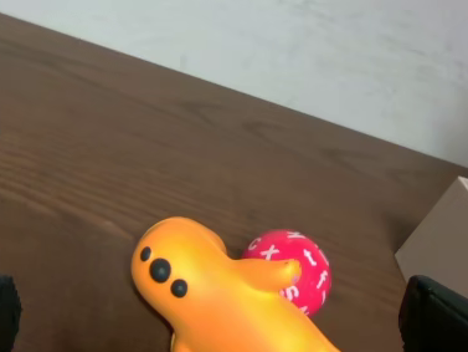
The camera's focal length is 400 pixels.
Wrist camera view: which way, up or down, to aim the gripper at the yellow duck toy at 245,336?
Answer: Down.
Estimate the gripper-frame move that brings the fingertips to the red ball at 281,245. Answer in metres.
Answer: Right 0.054 meters / down 0.104 meters / forward 0.150 meters.
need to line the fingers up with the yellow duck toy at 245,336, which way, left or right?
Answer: Right.
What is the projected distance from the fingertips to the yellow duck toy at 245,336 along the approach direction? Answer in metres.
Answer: Around 0.081 meters.
